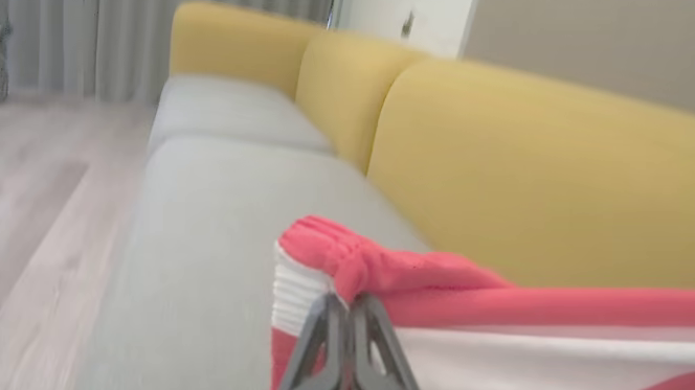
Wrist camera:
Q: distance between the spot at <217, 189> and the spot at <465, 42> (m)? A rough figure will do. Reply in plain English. approx 1.1 m
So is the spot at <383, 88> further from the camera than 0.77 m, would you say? Yes
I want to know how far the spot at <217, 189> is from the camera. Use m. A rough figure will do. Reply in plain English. It's about 1.0 m away.
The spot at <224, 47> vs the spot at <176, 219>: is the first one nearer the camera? No
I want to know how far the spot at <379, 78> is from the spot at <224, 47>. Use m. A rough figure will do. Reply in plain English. About 1.3 m, straight-line.
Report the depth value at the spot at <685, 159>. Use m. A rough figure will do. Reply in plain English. 0.6 m.
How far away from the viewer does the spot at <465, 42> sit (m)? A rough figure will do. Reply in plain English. About 1.7 m from the camera.
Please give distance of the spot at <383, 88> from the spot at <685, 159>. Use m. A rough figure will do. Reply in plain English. Best guess: 1.0 m.
